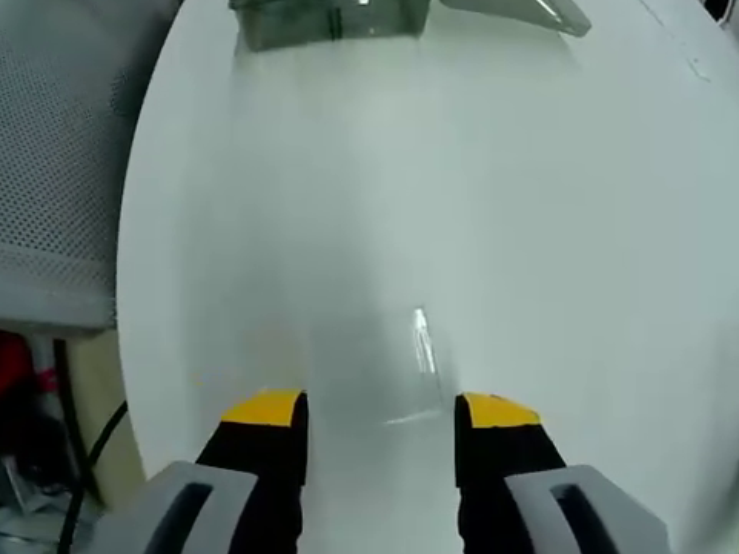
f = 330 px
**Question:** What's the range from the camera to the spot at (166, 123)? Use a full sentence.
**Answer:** The depth of the spot at (166, 123) is 0.149 meters.

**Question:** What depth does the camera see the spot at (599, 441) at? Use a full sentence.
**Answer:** The spot at (599, 441) is at a depth of 0.122 meters.

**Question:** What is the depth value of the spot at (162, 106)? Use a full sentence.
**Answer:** The distance between the lens and the spot at (162, 106) is 0.151 meters.

